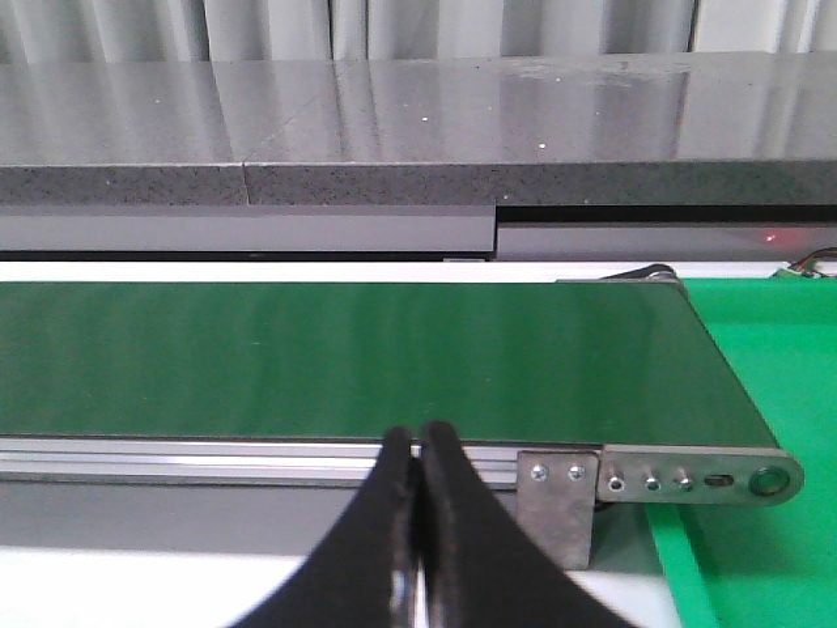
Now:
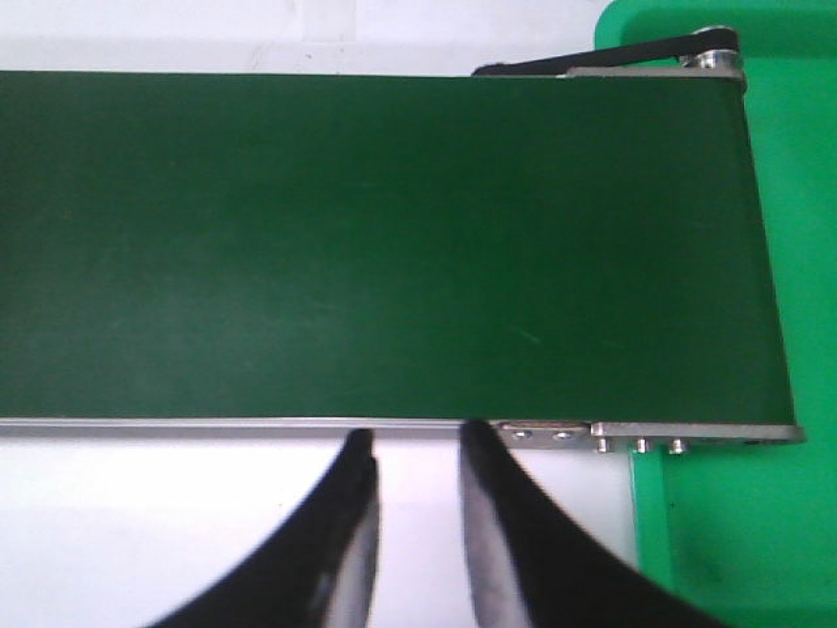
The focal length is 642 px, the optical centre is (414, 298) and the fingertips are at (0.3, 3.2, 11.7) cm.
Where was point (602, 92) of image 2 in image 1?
[578, 287]
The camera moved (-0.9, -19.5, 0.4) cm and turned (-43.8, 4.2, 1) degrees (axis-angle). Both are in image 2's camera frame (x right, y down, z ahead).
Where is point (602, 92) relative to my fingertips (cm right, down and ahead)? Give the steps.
In image 1: (578, 287)
Lens distortion: small
Without the rotation = (578, 287) rotated by (43.8, -4.2, -1) degrees = (576, -336)
Parallax in y = -336 - 92 = -428 px
Pixels from centre = -336 - 298 = -634 px
Depth = (focal length * move down - pixels from centre * move ahead) / parallax = (642 * (-19.5) - (-634) * 0.4) / (-428) = (-12519 - (-253.6)) / (-428) = -12265.4 / (-428) = 28.7 cm
Right of the camera = (x - centre x) * depth / focal length = (602 - 414) * 28.7 / 642 = 8.4 cm
Down from the camera = (y - centre y) * depth / focal length = (92 - 298) * 28.7 / 642 = -9.2 cm
From the fingertips = (right, down, depth) - fingertips = (8.4, -9.2, 28.7) - (0.3, 3.2, 11.7) = (8.1, -12.4, 17.0) cm
Between the fingers? no
